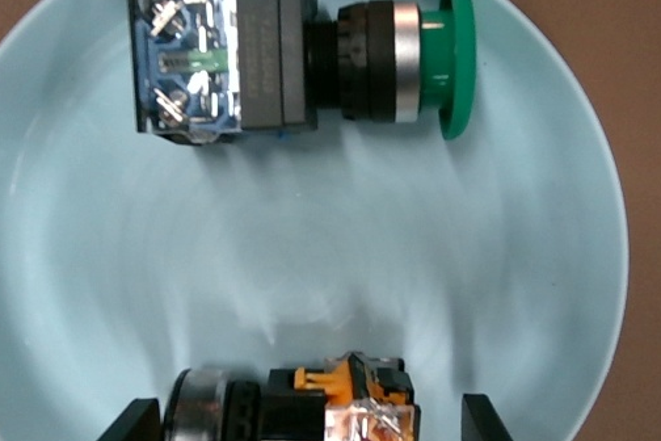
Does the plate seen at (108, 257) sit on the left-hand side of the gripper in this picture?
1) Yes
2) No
1
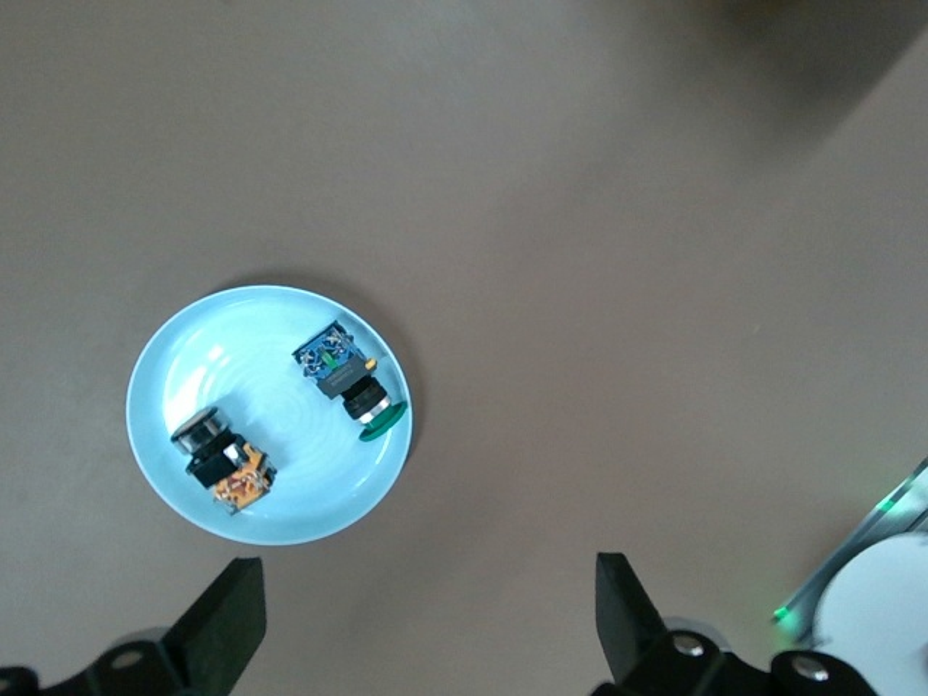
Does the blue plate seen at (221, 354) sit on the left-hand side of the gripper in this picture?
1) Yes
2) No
1
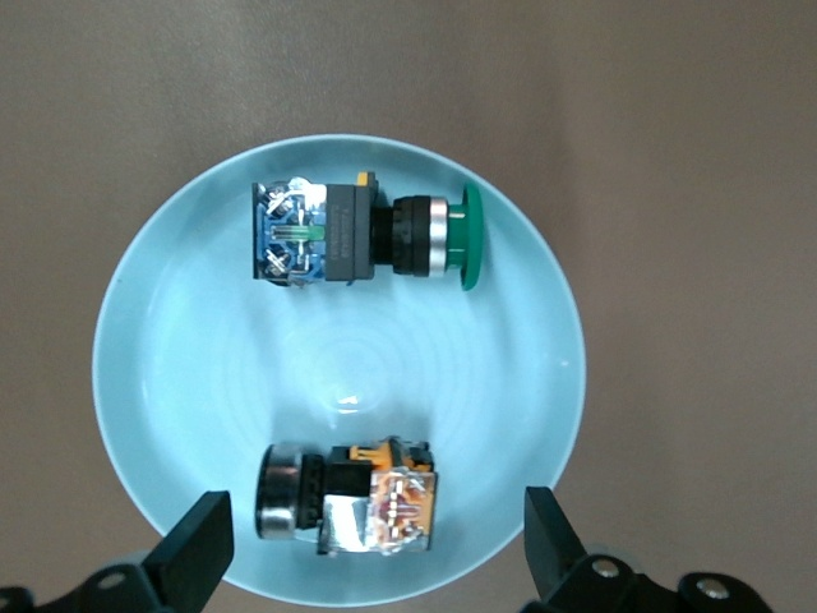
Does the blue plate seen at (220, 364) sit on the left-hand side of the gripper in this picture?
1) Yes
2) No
1
